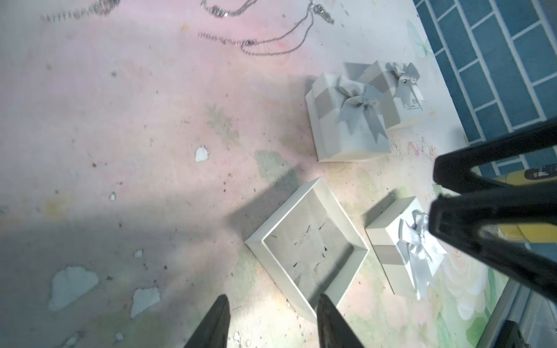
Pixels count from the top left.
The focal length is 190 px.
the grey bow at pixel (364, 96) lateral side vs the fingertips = right
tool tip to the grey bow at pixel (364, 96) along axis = 14.2 cm
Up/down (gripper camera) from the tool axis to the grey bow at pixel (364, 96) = up
